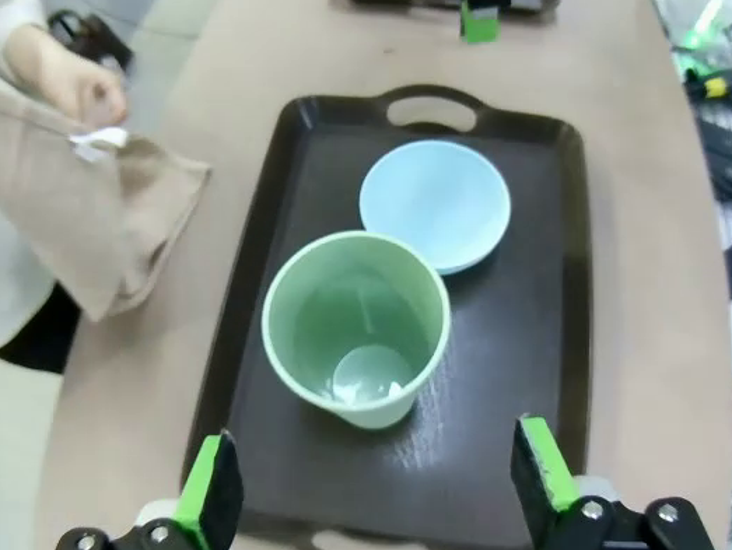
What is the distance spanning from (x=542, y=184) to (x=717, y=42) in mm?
638

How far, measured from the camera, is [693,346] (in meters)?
0.377

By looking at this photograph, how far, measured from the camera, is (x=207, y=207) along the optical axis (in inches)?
18.12

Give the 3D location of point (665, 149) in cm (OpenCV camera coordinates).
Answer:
(31.6, -13.1, 46.0)

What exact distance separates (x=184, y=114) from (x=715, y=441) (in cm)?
61.1

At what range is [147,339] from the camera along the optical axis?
409 mm

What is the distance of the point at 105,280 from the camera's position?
1.188 feet

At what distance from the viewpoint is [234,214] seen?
45.4 centimetres

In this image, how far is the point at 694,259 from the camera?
1.340 feet

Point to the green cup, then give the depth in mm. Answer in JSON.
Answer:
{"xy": [356, 330], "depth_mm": 352}

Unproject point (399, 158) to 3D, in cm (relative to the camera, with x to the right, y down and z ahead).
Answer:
(2.7, -9.2, 39.8)

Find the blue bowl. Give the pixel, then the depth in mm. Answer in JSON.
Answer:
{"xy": [435, 203], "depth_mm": 381}

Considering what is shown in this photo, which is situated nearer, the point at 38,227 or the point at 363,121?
the point at 38,227

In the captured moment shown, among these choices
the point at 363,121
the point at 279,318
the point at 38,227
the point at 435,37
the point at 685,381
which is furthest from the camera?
the point at 435,37

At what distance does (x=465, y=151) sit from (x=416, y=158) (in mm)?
40

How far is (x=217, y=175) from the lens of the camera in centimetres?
47.4

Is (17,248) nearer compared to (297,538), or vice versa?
(297,538)

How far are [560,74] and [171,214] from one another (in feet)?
1.431

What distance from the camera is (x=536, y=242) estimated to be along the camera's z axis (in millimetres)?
419
